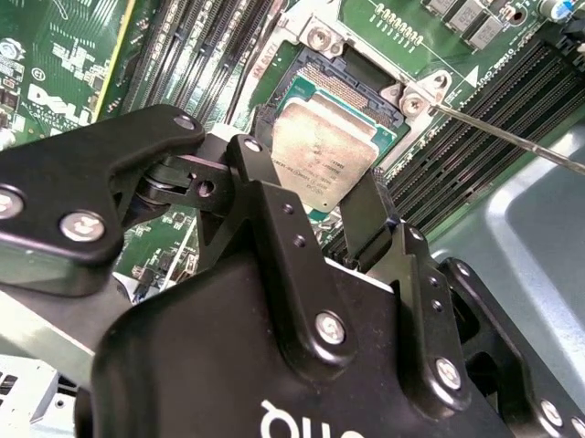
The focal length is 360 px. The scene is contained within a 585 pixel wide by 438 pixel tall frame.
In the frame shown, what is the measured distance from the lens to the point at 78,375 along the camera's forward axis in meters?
0.060

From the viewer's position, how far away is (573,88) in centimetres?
14.5

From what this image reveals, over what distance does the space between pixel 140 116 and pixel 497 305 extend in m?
0.121

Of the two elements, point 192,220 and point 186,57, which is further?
point 192,220

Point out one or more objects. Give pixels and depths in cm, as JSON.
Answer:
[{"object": "thin metal lever", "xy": [512, 137], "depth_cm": 11.1}]

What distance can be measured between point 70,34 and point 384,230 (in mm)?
142

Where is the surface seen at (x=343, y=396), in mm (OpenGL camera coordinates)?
(9, -32, -64)

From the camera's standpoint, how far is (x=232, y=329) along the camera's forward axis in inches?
2.50

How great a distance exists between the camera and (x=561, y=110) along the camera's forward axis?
0.496 feet

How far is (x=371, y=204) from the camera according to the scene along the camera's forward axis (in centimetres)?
14.7

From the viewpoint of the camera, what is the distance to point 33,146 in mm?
70

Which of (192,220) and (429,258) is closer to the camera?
(429,258)

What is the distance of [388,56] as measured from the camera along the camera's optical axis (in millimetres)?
142

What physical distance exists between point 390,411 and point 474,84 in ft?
0.442

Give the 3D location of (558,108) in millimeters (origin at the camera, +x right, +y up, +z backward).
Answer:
(113, 46, -151)

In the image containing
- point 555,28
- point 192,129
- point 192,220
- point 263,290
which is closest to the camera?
point 263,290

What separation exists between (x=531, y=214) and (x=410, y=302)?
112 mm

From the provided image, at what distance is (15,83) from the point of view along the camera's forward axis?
151mm
